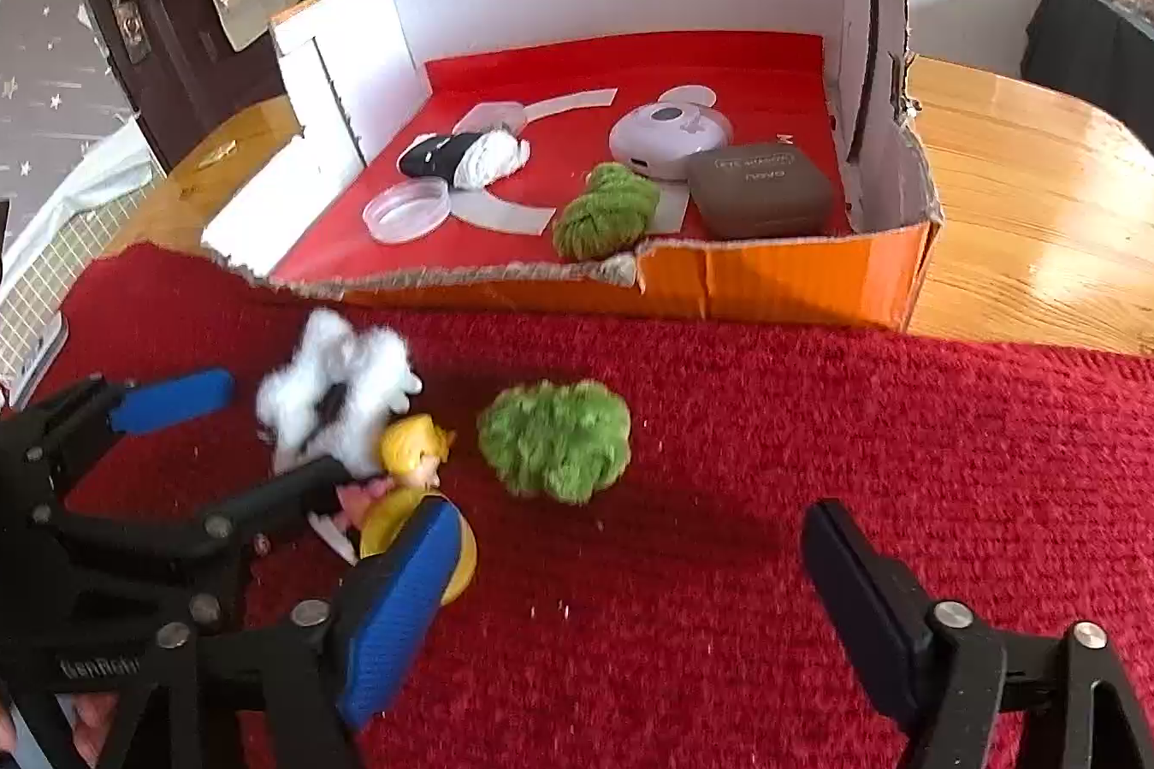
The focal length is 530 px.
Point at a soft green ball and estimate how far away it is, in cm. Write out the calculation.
Pixel: (548, 438)
Edges: (479, 442), (628, 442)
Apparent size = 628 - 479 = 149 px
Physical size ≈ 3.6 cm
Distance = focal length × physical size / apparent size = 530 × 3.6 / 149 = 12.8 cm
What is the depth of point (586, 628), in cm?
11.4
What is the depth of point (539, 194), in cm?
22.3
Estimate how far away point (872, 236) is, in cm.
10.8
